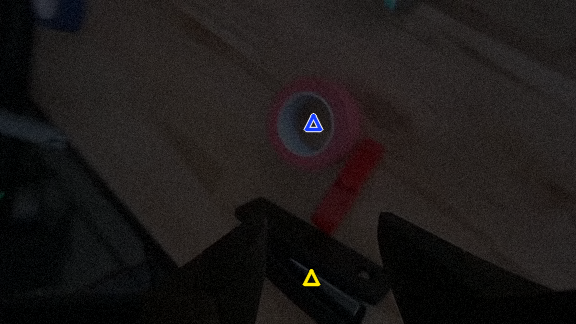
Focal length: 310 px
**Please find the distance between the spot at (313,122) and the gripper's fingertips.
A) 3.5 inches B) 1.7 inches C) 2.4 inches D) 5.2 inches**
D

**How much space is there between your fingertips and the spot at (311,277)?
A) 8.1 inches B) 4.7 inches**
B

